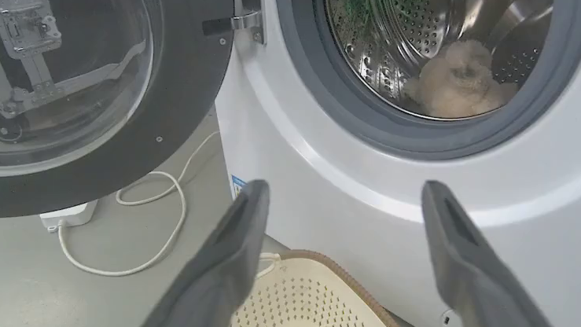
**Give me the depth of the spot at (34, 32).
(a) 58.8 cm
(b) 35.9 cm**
(b)

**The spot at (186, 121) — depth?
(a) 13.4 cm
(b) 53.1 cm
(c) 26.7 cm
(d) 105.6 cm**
(b)

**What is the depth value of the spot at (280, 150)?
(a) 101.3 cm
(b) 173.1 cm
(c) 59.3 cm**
(c)

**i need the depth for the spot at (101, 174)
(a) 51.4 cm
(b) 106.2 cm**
(a)

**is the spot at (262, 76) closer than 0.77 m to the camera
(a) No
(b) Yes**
(b)

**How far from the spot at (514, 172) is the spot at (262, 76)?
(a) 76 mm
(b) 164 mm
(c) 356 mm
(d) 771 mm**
(c)

